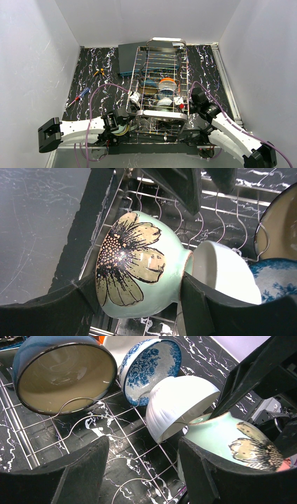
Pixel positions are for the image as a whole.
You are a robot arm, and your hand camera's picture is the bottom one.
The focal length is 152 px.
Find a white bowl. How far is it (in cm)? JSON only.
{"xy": [178, 403], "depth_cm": 18.2}
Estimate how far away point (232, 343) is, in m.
0.568
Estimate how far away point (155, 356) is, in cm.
27.4
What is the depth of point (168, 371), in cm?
29.4
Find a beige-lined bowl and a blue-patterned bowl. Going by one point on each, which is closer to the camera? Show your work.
Beige-lined bowl: pixel (62, 378), depth ~ 21.4 cm
Blue-patterned bowl: pixel (147, 369), depth ~ 28.9 cm
Compare the depths: 21.4 < 28.9
Closer to the camera: beige-lined bowl
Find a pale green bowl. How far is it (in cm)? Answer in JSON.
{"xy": [224, 437], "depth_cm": 15.7}
